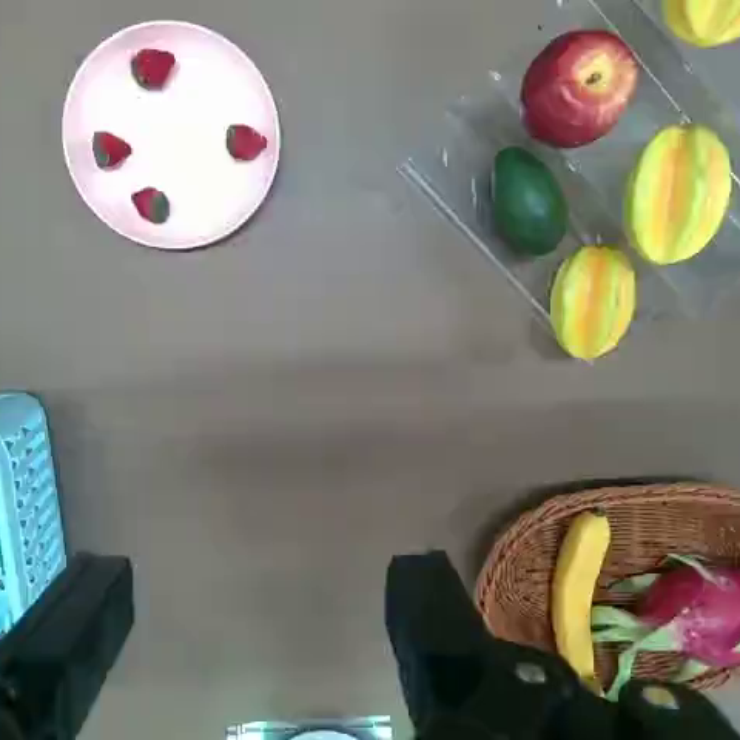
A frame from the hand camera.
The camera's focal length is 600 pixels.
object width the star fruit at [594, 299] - 0.073 metres.
